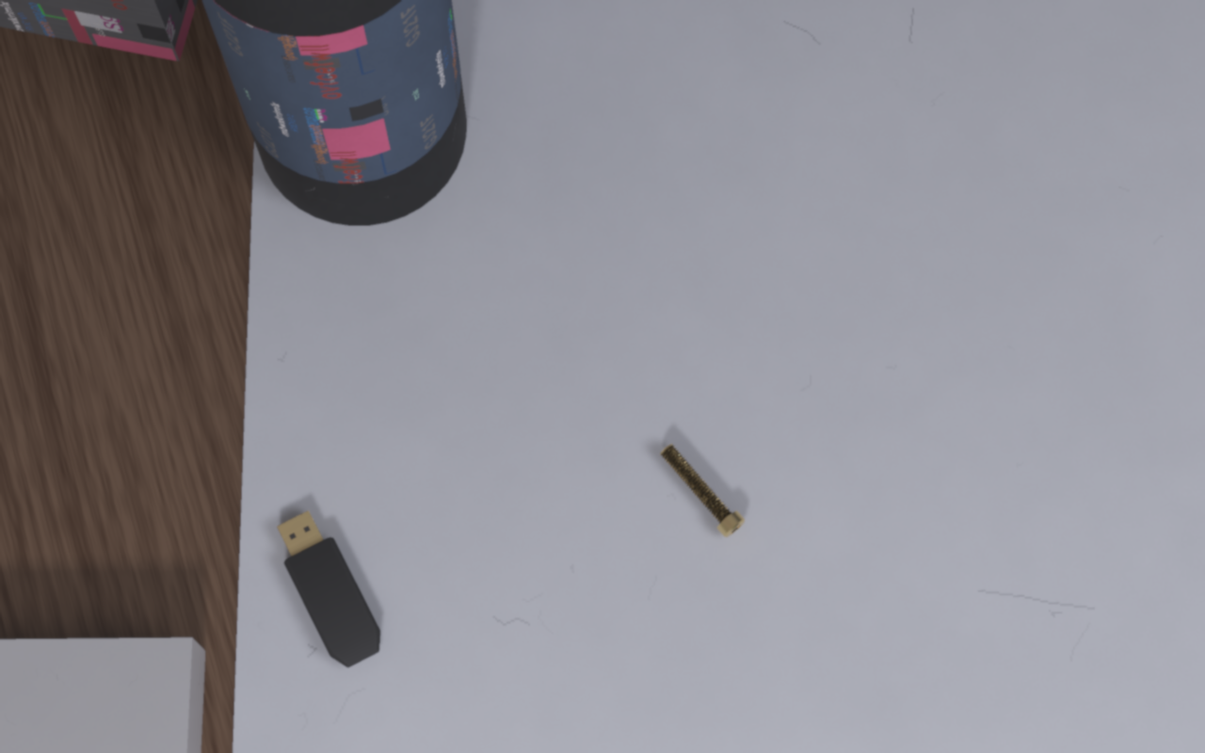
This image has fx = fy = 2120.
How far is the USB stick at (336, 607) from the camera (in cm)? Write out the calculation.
Actual span: about 5.4 cm
Edge pixels: (293, 519), (362, 659)
Apparent span = sqrt((362 - 293)^2 + (659 - 519)^2) = 156 px
Depth = focal length * actual span / apparent span = 2120 * 5.4 / 156 = 73.4 cm
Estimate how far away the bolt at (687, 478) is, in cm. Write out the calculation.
Actual span: about 3.7 cm
Edge pixels: (661, 451), (736, 529)
Apparent span = sqrt((736 - 661)^2 + (529 - 451)^2) = 108 px
Depth = focal length * actual span / apparent span = 2120 * 3.7 / 108 = 72.6 cm
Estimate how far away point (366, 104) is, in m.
0.663
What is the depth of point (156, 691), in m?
0.683
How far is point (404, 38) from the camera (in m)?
0.638
